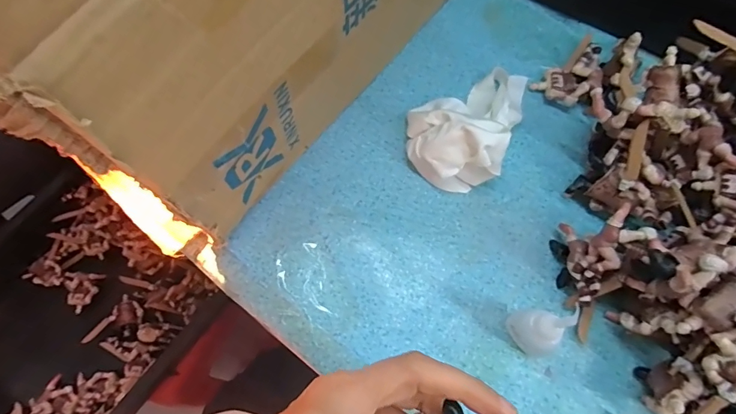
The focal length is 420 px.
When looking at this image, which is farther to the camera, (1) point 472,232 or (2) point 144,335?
(2) point 144,335

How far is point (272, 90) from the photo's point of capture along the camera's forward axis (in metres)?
0.258

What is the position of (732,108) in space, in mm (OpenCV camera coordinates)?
(265, -72, 304)

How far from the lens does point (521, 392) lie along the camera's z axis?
314 millimetres

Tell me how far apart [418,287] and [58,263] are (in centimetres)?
59.4

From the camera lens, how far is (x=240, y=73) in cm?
22.1

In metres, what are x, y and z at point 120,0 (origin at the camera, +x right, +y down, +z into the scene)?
(-0.086, -0.072, 0.146)

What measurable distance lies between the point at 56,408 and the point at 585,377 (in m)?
0.665

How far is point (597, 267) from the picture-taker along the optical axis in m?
0.299

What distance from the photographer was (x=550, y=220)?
0.354m

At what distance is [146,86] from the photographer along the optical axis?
0.567 feet

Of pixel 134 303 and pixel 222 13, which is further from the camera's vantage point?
pixel 134 303

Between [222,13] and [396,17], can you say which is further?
[396,17]

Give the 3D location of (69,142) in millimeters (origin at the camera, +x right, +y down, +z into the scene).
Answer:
(-112, -24, 157)

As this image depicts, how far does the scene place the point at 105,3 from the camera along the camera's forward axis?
0.142 meters

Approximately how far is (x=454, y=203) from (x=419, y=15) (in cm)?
18.2

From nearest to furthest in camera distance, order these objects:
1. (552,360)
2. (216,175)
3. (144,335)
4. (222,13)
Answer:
(222,13), (216,175), (552,360), (144,335)

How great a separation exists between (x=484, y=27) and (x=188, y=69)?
12.90 inches

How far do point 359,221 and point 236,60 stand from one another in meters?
0.175

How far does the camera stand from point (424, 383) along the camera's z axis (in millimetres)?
182

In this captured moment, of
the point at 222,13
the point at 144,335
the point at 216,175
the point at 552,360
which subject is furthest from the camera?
the point at 144,335

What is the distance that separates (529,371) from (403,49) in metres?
0.307

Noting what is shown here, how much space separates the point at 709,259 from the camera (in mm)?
244
